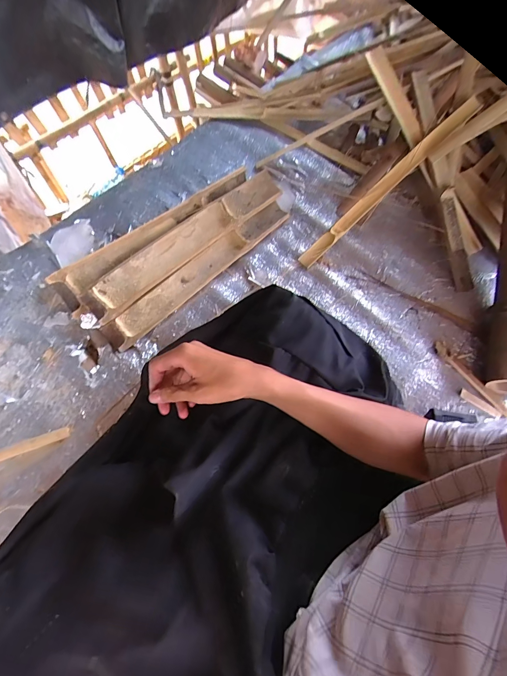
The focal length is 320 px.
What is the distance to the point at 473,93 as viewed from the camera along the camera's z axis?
2.489ft

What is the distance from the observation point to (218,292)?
733 millimetres

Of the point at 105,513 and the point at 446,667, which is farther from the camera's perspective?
the point at 105,513

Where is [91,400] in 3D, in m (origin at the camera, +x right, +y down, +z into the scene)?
(-0.318, 0.124, 0.636)

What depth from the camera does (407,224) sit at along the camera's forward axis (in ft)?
2.62

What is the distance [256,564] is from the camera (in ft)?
1.24

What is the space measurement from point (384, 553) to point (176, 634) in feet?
0.80

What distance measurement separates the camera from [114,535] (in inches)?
16.21

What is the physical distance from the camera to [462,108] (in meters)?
0.72

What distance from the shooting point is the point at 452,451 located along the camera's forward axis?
0.38 meters

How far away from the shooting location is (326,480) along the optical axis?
0.44m

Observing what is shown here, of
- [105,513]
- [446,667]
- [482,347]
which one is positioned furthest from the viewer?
[482,347]

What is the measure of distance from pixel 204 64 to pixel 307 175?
40.43 inches

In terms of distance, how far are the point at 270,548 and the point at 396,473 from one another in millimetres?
194

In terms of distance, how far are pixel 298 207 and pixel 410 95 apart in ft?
1.22

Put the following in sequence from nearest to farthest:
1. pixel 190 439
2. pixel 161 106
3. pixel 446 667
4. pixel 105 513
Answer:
1. pixel 446 667
2. pixel 105 513
3. pixel 190 439
4. pixel 161 106

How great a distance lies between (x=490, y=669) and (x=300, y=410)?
0.26m

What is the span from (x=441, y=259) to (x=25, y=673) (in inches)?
35.97

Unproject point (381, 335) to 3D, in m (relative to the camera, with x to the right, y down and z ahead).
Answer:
(0.272, -0.005, 0.686)

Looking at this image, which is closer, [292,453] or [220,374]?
[220,374]

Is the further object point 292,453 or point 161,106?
point 161,106

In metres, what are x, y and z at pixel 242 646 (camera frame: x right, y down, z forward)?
(-0.012, 0.324, 0.339)

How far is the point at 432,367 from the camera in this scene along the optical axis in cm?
65.2
